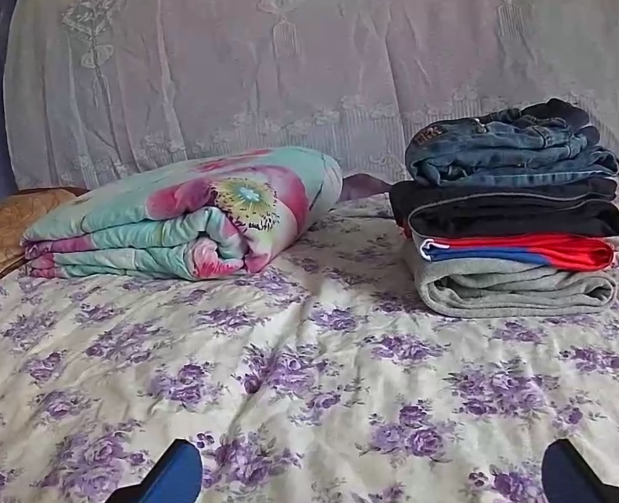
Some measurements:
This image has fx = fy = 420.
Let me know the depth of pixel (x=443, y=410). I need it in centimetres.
about 24.1 cm
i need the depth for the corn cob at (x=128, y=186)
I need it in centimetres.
I can't tell, because I don't see any corn cob.
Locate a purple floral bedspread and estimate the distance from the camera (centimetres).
(x=348, y=371), 29.2 cm
